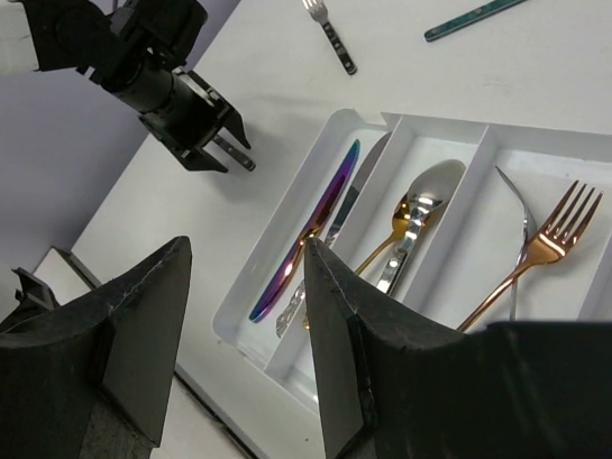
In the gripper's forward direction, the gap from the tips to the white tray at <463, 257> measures 10.1 cm.
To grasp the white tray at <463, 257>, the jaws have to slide right.
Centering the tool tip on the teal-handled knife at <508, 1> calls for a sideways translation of 25.1 cm right.
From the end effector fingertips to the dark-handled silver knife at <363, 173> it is 31.7 cm.
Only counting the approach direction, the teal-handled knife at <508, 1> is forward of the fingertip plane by 35.0 cm.
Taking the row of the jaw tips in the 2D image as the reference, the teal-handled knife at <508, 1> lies above it.
